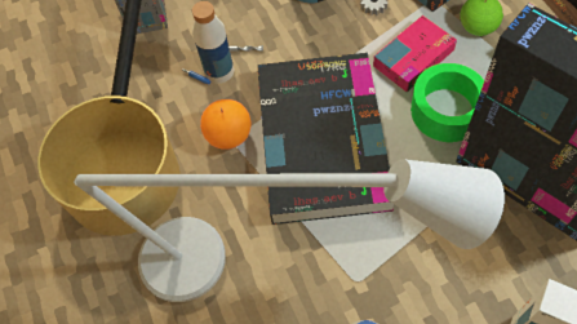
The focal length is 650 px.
(1) How far off is the surface at [496, 56] from whoever took this picture? Use centimeters. Tell me briefly.
Solution: It's 69.2 centimetres away.
(2) Is the surface at [568, 34] nearer to the point the photo was taken from than the surface at [404, 190]?
Solution: Nope.
(3) Camera distance of the surface at [159, 136]? Use centimeters. Tell me briefly.
Solution: Estimated at 94.4 centimetres.
(4) camera to the surface at [129, 40] distance pls
Use centimeters. Tell me briefly.
Solution: The camera is 91.9 centimetres from the surface at [129, 40].
(5) How far does the camera sit from the surface at [156, 0]? Use centimeters. Tell me briefly.
Solution: The camera is 100.3 centimetres from the surface at [156, 0].
